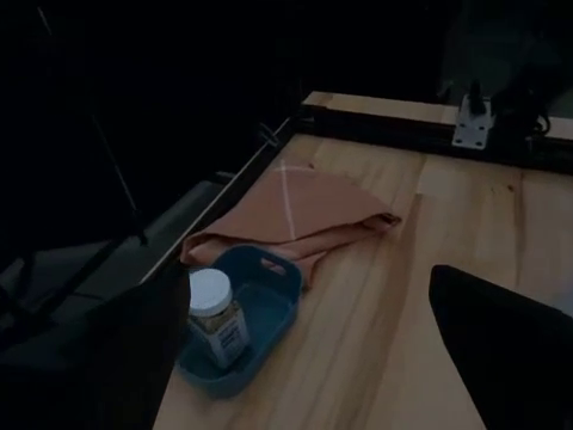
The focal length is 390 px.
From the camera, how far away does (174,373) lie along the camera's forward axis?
40.1 cm

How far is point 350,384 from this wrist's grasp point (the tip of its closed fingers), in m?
0.311

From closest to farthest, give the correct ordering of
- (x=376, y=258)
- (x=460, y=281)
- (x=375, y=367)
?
(x=460, y=281)
(x=375, y=367)
(x=376, y=258)

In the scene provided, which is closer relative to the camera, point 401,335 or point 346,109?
point 401,335

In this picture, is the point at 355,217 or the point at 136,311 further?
the point at 355,217

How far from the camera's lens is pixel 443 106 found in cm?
78.5

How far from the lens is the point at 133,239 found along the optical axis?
1.837 meters

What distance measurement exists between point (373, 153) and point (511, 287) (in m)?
0.324

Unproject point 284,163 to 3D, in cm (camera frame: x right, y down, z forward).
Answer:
(-0.3, -8.4, 63.1)

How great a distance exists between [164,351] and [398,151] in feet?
2.155

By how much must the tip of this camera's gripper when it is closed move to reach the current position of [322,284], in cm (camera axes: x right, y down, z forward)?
(3.7, 6.5, 36.5)

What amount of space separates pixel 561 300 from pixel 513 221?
5.56 inches

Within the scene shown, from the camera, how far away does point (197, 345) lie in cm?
41.5

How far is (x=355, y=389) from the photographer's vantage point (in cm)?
37.4

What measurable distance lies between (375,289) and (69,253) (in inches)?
69.46

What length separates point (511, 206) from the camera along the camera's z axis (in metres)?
0.554

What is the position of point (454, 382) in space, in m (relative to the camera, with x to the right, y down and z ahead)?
(0.161, 0.161, 0.371)

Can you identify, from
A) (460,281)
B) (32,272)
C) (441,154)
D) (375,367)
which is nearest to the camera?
(460,281)

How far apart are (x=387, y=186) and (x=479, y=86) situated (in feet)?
1.042

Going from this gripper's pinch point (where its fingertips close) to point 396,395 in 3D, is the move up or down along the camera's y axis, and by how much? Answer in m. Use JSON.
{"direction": "down", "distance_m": 0.152}

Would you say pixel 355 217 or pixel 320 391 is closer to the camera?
pixel 320 391

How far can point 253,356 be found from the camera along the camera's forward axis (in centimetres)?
40.6

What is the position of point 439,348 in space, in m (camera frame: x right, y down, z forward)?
(0.158, 0.138, 0.400)

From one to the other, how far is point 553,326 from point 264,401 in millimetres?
349

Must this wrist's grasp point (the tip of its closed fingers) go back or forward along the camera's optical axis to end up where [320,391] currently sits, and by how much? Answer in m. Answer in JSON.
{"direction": "forward", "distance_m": 0.266}

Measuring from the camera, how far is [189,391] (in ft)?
1.266

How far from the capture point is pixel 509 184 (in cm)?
58.9
